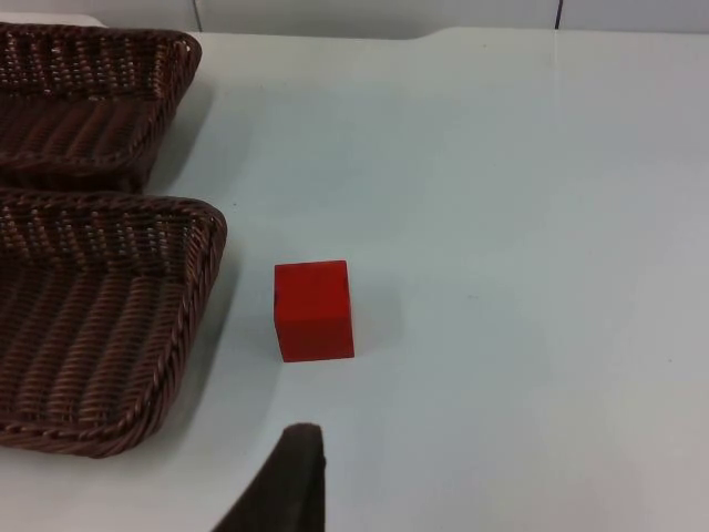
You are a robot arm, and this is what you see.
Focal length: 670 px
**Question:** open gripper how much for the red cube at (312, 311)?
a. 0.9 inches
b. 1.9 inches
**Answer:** b.

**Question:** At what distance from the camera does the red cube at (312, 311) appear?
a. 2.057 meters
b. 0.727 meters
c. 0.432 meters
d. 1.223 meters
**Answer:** c.

